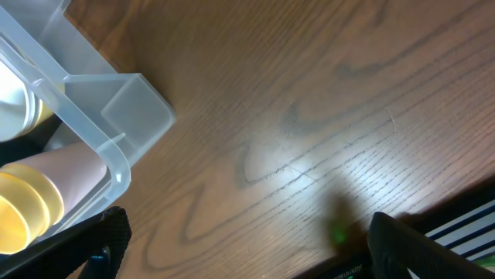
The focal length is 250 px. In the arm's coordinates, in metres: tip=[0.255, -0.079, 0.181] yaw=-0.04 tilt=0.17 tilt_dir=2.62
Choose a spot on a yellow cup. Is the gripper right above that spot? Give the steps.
Yellow cup: pixel (22, 209)
Where the gripper would land: (272, 110)
Offset right in the image ≈ -0.201 m
Offset up in the image ≈ -0.062 m
Image right, in the arm's axes = (cos(yaw), sin(yaw)) = (cos(-0.04), sin(-0.04)) = (0.999, -0.040)
Image up, in the arm's axes = (-sin(yaw), cos(yaw)) = (0.040, 0.999)
Move = offset right · image right + offset up · image up = -0.201 · (0.999, -0.040) + (-0.062) · (0.040, 0.999) = (-0.203, -0.054) m
New position = tip + move = (0.255, -0.079) + (-0.203, -0.054) = (0.052, -0.133) m
Length of the move = √((-0.203)² + (-0.054)²) = 0.210 m
Lined up (within 0.02 m)? 0.210 ≥ 0.02, so no
